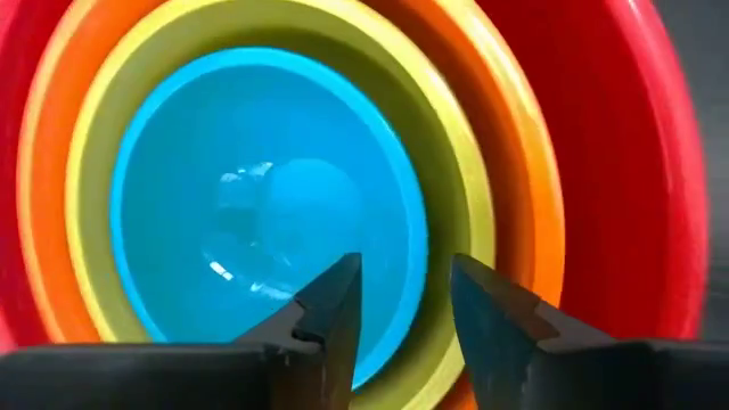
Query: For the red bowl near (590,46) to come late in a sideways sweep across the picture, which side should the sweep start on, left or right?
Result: left
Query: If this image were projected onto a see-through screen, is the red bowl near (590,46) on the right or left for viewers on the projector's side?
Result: right
